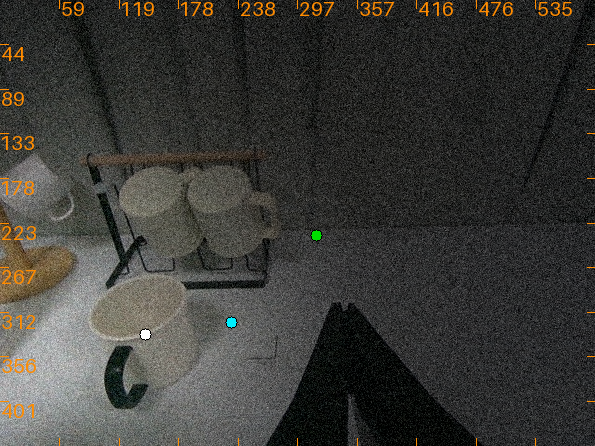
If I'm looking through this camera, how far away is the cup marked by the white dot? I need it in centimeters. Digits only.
33.2

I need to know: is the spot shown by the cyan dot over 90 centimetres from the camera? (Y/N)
N

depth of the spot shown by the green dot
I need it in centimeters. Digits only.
62.8

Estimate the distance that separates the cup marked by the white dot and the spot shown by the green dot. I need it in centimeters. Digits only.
35.0

